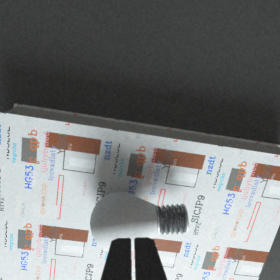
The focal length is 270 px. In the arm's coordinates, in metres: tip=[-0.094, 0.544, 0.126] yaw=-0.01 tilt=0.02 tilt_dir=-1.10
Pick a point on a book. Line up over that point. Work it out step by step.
Book: at (151, 168)
Spot straight below the gripper: (129, 161)
Error right in the image ≈ 0.013 m
Error up in the image ≈ -0.004 m
Image right, in the arm's axes = (cos(yaw), sin(yaw)) = (cos(-0.01), sin(-0.01)) = (1.000, -0.010)
Image up, in the arm's axes = (-sin(yaw), cos(yaw)) = (0.010, 1.000)
Move = error right * image right + error up * image up = 0.013 * (1.000, -0.010) + (-0.004) * (0.010, 1.000) = (0.013, -0.004) m
New position = tip + move = (-0.094, 0.544) + (0.013, -0.004) = (-0.081, 0.540) m
Length of the move = sqrt(0.013^2 + (-0.004)^2) = 0.014 m
Already lined up (within 0.02 m)? 0.014 < 0.02, so yes
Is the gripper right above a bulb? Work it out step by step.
Bulb: at (134, 219)
Spot straight below the gripper: (129, 161)
Error right in the image ≈ 0.002 m
Error up in the image ≈ -0.020 m
Image right, in the arm's axes = (cos(yaw), sin(yaw)) = (cos(-0.01), sin(-0.01)) = (1.000, -0.010)
Image up, in the arm's axes = (-sin(yaw), cos(yaw)) = (0.010, 1.000)
Move = error right * image right + error up * image up = 0.002 * (1.000, -0.010) + (-0.020) * (0.010, 1.000) = (0.002, -0.020) m
New position = tip + move = (-0.094, 0.544) + (0.002, -0.020) = (-0.092, 0.524) m
Length of the move = sqrt(0.002^2 + (-0.020)^2) = 0.02010 m
Lined up (within 0.02 m)? 0.02010 >= 0.02, so no
